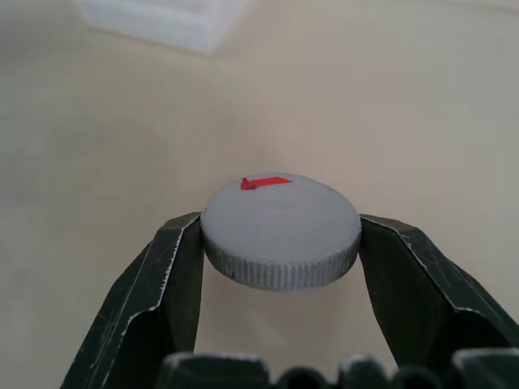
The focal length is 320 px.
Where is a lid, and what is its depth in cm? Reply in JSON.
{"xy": [281, 229], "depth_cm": 8.6}
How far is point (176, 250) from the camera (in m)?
0.07
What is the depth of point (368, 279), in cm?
8.8
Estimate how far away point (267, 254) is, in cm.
7.7
